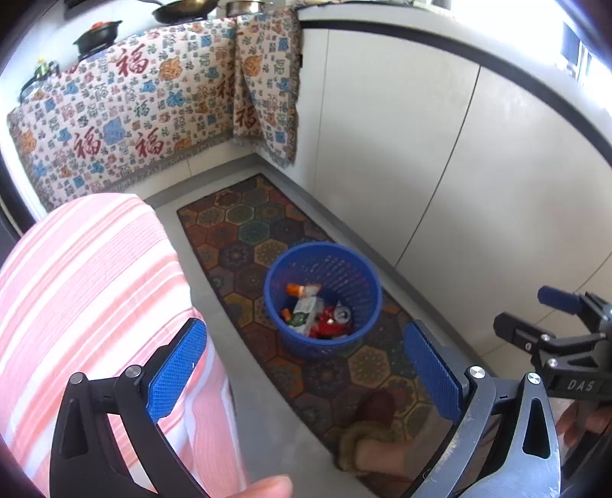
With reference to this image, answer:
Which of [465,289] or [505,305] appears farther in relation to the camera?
[465,289]

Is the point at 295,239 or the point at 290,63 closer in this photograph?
the point at 290,63

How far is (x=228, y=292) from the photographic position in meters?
0.798

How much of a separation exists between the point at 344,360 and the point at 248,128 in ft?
3.157

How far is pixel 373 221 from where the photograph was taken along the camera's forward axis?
27.14 inches

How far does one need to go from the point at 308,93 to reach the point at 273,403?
0.942m

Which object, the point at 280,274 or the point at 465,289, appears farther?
the point at 280,274

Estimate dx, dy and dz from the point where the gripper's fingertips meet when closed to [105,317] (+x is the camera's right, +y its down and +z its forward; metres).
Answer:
(-0.237, 0.035, 0.076)

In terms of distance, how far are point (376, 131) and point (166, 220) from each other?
0.981 m

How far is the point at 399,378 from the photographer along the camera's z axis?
60.9 centimetres

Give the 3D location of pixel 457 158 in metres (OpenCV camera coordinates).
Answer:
(0.301, -0.199, 0.366)

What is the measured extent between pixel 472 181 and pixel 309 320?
0.497 meters

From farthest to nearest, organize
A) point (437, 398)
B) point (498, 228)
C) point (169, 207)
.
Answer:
point (169, 207), point (498, 228), point (437, 398)

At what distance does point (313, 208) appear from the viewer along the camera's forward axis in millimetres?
1071

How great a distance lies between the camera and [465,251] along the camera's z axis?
16.72 inches

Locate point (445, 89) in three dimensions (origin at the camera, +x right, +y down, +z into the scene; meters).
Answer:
(0.275, -0.329, 0.312)

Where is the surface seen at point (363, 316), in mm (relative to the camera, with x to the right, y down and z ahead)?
(148, 141, 562)

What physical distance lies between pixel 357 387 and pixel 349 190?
60.0 centimetres

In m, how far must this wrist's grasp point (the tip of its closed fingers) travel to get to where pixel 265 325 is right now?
0.630

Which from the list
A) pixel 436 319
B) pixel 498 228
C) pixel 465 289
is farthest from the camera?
pixel 436 319

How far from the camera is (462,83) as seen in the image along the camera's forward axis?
0.899 feet

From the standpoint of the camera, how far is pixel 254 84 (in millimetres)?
711

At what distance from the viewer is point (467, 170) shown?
0.355m

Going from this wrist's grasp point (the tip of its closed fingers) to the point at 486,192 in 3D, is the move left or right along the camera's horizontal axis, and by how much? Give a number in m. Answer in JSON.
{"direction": "right", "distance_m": 0.340}

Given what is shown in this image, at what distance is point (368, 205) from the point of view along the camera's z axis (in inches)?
26.82

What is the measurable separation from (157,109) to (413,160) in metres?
0.902

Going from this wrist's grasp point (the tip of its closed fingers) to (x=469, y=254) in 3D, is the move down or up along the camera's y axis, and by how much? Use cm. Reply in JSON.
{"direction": "up", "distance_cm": 4.5}
